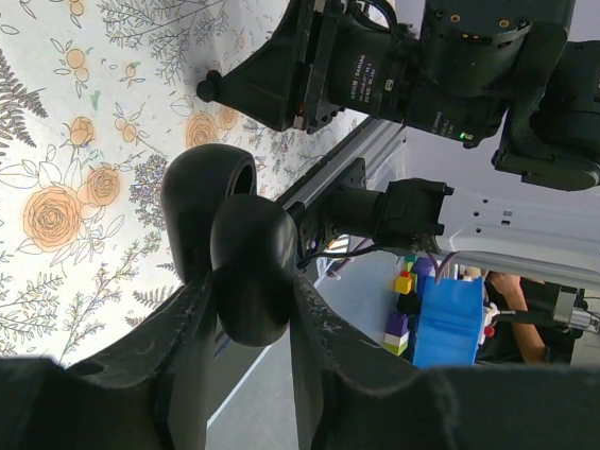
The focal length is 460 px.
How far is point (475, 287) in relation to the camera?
3.140 feet

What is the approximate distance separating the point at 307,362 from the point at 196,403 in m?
0.026

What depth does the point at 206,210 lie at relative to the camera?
0.406 ft

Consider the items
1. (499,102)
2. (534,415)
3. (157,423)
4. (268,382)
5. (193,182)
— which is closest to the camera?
(534,415)

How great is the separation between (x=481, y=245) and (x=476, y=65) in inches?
11.77

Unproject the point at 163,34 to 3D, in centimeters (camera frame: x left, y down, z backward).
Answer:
(10.0, -13.9, -32.5)

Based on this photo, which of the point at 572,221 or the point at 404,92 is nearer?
the point at 404,92

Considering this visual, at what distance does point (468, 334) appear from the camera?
92.3cm

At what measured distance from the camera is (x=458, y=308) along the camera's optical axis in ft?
3.072

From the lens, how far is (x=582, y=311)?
40.63 inches

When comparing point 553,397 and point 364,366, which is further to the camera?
point 364,366

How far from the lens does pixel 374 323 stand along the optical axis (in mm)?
878

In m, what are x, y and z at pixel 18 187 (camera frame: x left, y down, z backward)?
(0.162, -0.022, -0.248)

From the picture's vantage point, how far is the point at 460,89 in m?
0.268

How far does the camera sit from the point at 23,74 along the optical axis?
0.790ft

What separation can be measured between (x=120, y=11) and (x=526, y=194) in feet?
2.410

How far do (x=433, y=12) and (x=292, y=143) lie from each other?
0.295m

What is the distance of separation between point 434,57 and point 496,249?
0.306m

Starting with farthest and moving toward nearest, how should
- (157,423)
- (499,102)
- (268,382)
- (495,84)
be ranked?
(268,382) > (499,102) > (495,84) > (157,423)

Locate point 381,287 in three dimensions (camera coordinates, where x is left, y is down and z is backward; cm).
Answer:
(-15.2, 11.7, -87.7)

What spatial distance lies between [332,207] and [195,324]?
504 mm

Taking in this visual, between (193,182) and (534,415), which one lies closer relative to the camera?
(534,415)

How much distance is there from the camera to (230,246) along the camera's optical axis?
11.5 centimetres
